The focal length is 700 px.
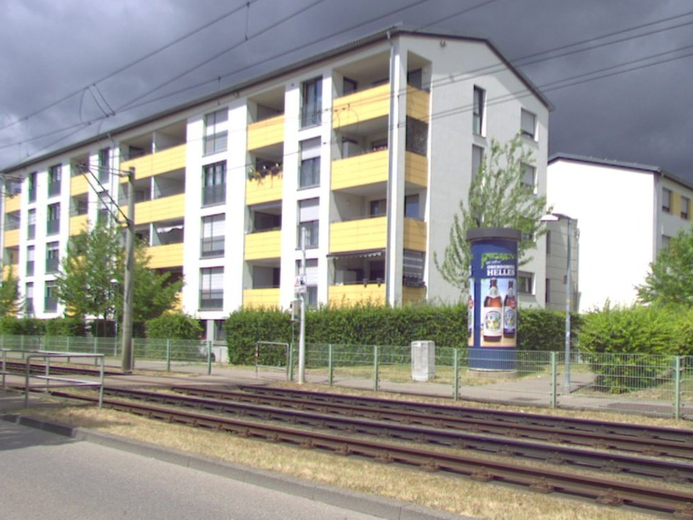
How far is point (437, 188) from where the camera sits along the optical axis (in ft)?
101

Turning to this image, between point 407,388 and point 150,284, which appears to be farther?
point 150,284

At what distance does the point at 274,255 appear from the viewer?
1359 inches

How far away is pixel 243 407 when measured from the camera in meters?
13.3

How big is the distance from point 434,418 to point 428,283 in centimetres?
1835

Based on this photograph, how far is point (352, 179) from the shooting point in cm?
3089

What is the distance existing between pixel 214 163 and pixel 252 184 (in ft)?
13.1

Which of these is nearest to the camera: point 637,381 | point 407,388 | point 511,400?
point 511,400

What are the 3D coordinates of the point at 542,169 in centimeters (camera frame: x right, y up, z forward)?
(1045, 467, 3701)

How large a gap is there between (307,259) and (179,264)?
430 inches

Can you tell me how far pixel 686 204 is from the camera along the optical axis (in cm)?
4282

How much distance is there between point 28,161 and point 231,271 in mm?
27848

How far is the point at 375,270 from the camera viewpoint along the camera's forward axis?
106 ft

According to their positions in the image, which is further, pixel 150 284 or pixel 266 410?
pixel 150 284

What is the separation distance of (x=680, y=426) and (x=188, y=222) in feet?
107

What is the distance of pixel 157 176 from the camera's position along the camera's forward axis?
4382 cm

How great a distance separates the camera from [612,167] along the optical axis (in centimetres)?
4061

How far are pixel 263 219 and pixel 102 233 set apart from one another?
9.37 m

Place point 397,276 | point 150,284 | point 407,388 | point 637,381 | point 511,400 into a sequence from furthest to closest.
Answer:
point 150,284 → point 397,276 → point 407,388 → point 637,381 → point 511,400

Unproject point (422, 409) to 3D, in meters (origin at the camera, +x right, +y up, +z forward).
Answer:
(1.56, -2.99, 14.21)

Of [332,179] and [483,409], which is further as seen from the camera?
[332,179]

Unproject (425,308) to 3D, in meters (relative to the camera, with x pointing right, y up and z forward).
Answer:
(3.08, -1.82, 26.99)

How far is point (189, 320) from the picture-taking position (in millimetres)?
33992
